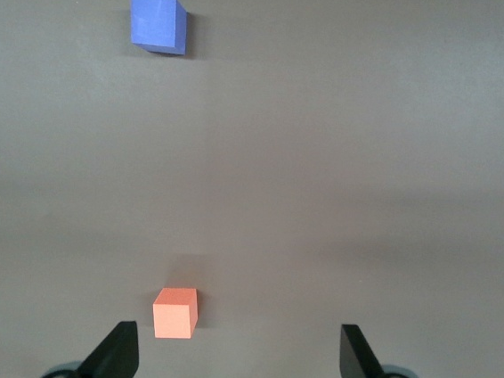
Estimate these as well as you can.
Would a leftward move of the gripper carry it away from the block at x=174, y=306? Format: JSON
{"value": false}
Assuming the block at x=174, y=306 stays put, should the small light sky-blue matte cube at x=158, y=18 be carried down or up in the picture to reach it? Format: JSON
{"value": "down"}
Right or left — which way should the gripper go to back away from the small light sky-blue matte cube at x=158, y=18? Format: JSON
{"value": "right"}
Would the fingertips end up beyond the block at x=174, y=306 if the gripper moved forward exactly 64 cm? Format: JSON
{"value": true}
